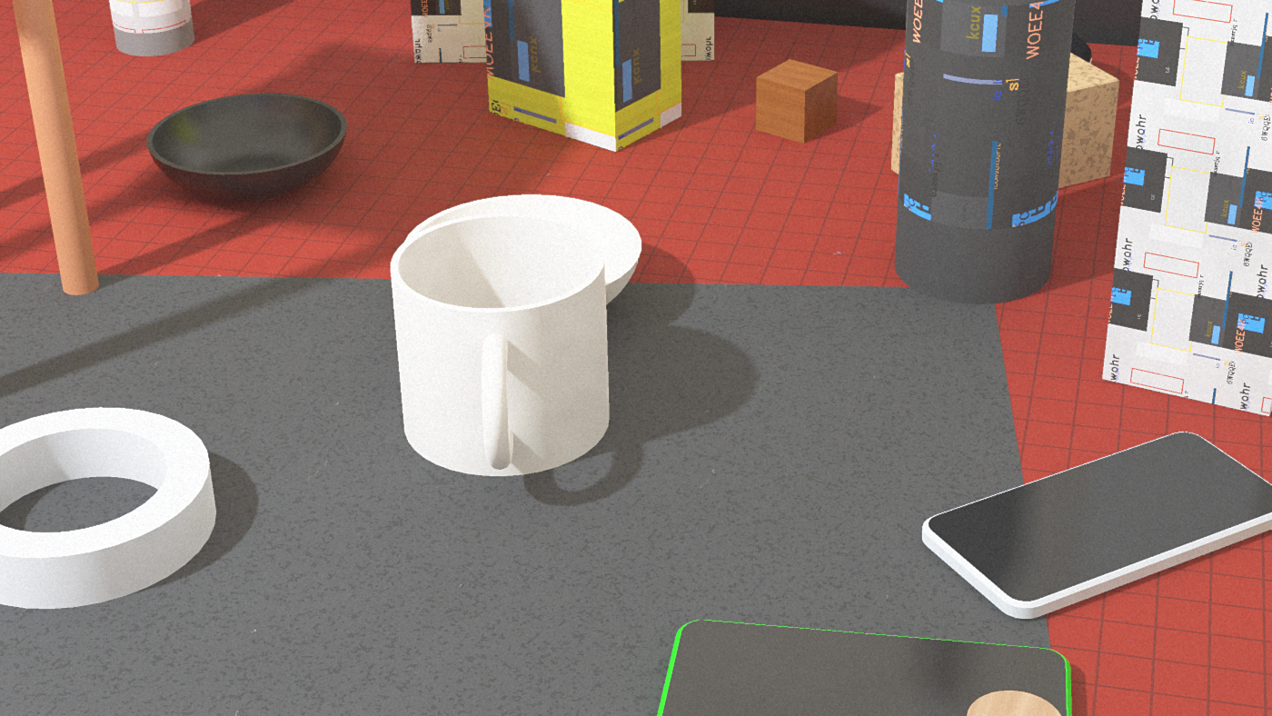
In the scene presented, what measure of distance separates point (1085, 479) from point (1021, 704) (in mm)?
204

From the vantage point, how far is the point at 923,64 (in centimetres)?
96.3

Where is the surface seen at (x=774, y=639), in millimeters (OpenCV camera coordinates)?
(51, 103, 773)

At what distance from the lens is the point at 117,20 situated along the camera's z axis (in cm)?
129.6

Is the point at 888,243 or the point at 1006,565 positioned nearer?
the point at 1006,565

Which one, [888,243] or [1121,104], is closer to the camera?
[888,243]

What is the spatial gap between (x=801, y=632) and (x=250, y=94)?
1.772ft

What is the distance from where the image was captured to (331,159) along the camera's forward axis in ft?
3.649

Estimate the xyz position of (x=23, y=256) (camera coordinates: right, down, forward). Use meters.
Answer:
(-0.310, -0.051, 1.069)

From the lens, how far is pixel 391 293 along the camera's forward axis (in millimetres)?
1026

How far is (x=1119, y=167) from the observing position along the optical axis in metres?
1.136

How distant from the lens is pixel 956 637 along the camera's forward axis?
78.5 cm

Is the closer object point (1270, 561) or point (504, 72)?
point (1270, 561)

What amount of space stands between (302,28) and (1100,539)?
703 mm

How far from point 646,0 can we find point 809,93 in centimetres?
10.3

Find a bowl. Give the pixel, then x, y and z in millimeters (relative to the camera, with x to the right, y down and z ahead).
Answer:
(248, 144), at (-214, -118, 1166)

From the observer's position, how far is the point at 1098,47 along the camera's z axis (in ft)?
4.211

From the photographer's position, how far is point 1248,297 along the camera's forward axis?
89.2 centimetres
